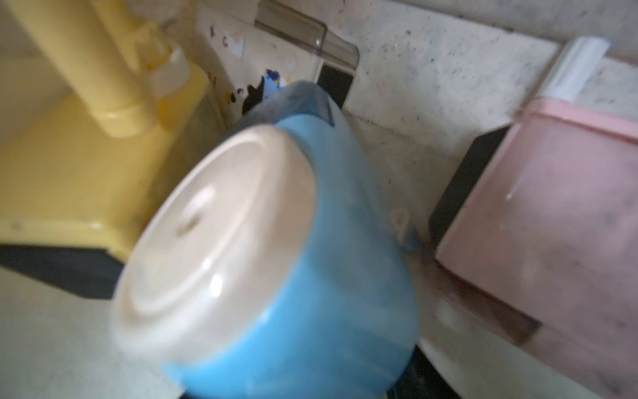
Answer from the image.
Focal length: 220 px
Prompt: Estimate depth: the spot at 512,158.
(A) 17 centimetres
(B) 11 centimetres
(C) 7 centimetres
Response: C

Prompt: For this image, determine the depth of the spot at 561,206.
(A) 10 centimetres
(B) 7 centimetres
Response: B

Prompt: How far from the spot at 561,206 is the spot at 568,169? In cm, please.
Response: 1 centimetre

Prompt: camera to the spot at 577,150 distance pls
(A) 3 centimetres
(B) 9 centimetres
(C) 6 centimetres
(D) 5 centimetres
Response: C

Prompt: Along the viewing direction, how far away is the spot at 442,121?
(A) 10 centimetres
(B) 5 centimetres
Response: A

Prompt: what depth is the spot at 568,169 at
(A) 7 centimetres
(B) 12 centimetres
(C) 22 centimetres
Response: A

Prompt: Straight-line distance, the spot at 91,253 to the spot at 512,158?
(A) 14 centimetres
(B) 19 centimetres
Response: A

